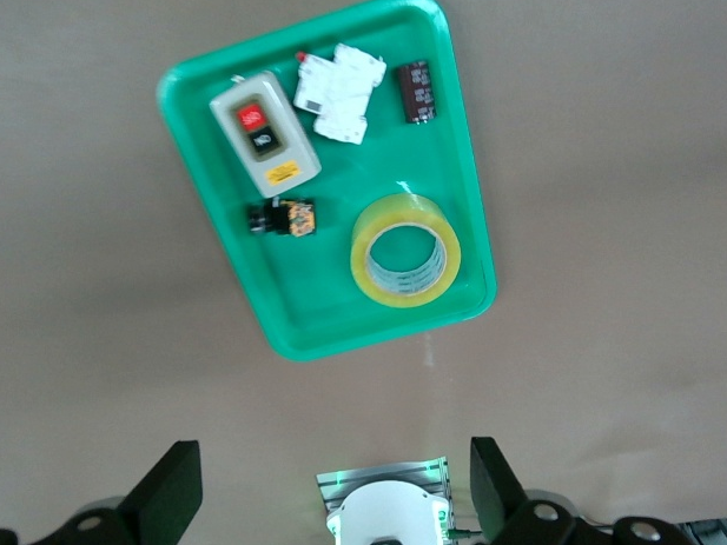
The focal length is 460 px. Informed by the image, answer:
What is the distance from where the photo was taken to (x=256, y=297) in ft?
1.645

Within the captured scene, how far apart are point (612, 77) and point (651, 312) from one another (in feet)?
0.953

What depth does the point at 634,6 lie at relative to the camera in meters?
0.405

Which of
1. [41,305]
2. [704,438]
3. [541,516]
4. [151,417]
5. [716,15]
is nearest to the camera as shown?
[541,516]

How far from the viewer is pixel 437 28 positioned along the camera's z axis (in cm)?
38.6

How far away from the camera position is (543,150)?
18.16 inches

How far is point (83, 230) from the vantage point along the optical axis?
485 mm

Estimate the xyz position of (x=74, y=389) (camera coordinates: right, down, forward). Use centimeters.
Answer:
(-37.0, 15.0, 58.2)

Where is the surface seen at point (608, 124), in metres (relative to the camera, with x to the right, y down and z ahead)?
(0.245, -0.148, 0.451)

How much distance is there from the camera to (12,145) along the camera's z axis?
0.443 m

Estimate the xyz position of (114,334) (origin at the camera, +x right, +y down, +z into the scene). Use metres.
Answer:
(-0.299, 0.075, 0.546)

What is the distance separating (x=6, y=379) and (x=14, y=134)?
0.319 meters

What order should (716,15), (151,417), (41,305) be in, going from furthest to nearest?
(151,417), (41,305), (716,15)

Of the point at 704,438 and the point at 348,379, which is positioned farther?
the point at 704,438

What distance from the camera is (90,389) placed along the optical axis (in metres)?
0.583

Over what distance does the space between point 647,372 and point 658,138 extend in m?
0.313

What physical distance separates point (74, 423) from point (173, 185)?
37.7 cm

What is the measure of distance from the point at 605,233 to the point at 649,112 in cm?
13.0

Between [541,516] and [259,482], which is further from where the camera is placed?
[259,482]

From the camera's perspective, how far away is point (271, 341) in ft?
1.732

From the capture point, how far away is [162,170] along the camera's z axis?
0.459 m

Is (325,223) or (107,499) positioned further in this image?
(107,499)

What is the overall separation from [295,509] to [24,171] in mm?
578
